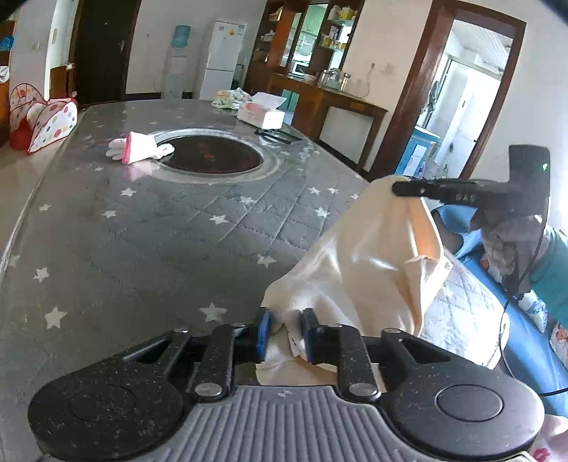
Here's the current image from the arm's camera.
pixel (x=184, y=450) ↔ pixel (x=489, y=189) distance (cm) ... 31.3
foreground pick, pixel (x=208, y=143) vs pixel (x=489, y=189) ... pixel (x=489, y=189)
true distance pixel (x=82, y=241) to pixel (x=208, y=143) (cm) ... 39.4
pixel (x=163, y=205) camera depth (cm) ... 32.9
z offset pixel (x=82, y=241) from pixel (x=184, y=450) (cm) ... 20.3
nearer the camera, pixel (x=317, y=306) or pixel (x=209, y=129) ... pixel (x=317, y=306)
